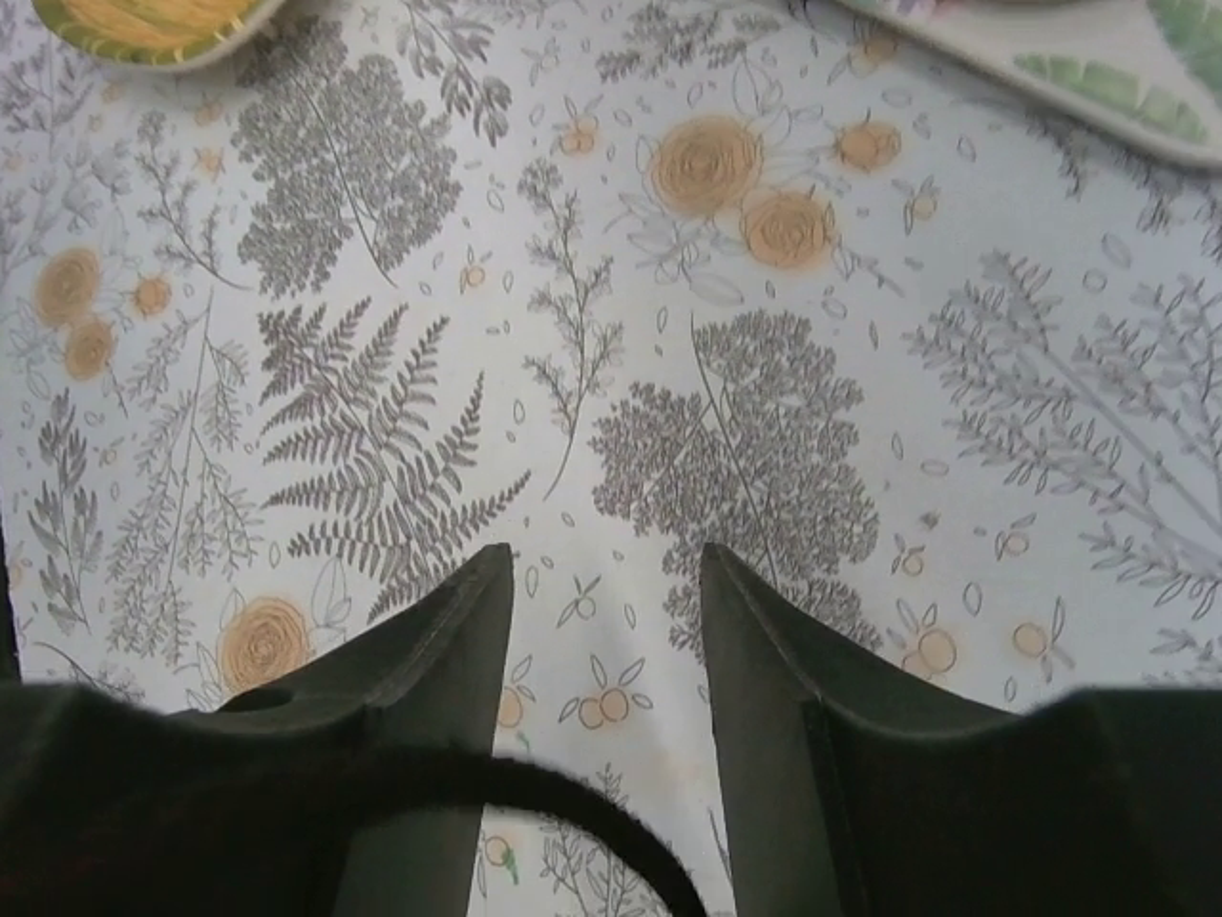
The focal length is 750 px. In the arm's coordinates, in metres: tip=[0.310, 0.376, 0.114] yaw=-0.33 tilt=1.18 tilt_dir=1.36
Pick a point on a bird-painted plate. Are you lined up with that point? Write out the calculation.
Bird-painted plate: pixel (134, 33)
Where the gripper would land if it went straight down: (688, 610)
Error right in the picture ≈ -0.248 m
Error up in the picture ≈ 0.268 m
Picture right, in the arm's axes = (cos(yaw), sin(yaw)) = (cos(-0.33), sin(-0.33)) = (0.946, -0.324)
Picture up, in the arm's axes = (-sin(yaw), cos(yaw)) = (0.324, 0.946)
Move = error right * picture right + error up * picture up = -0.248 * (0.946, -0.324) + 0.268 * (0.324, 0.946) = (-0.148, 0.334) m
Target = tip + move = (0.310, 0.376) + (-0.148, 0.334) = (0.162, 0.710) m
Distance to move = sqrt((-0.148)^2 + 0.334^2) = 0.365 m
Lined up (within 0.02 m)? 0.365 >= 0.02, so no
